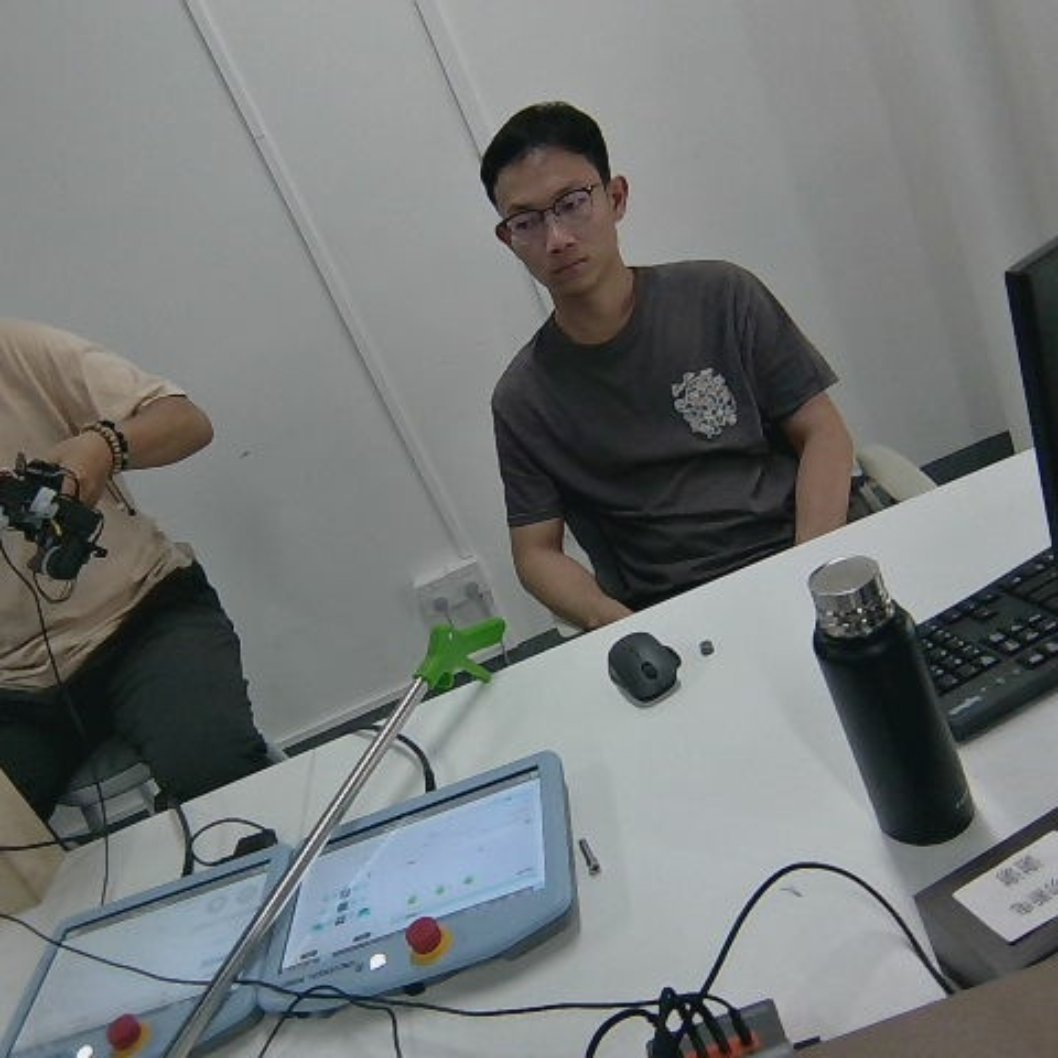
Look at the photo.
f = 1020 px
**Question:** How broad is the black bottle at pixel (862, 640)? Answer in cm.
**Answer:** 6.4 centimeters

